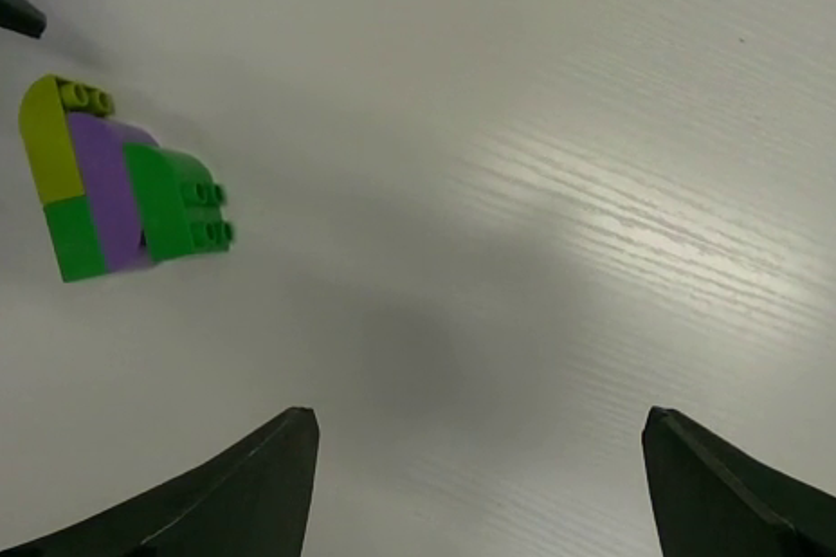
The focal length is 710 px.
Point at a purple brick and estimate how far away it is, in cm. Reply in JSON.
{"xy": [96, 139], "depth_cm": 27.3}
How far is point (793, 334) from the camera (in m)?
0.295
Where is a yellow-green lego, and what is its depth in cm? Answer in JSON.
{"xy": [53, 96], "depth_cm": 27.0}
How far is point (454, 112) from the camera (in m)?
0.292
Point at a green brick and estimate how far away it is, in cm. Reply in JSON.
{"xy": [69, 217], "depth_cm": 27.6}
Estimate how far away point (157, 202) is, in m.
0.274
